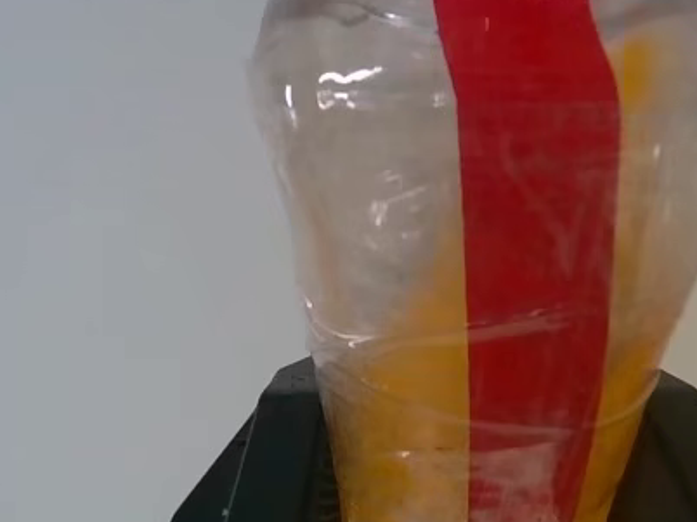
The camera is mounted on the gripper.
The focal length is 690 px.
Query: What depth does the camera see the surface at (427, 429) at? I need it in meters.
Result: 0.065 m
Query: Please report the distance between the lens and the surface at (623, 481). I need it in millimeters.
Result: 69 mm
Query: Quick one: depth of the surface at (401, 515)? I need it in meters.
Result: 0.071 m
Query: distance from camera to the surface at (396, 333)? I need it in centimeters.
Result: 6.6 cm
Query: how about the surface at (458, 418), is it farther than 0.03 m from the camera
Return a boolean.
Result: true
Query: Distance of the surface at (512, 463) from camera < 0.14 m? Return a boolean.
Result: true
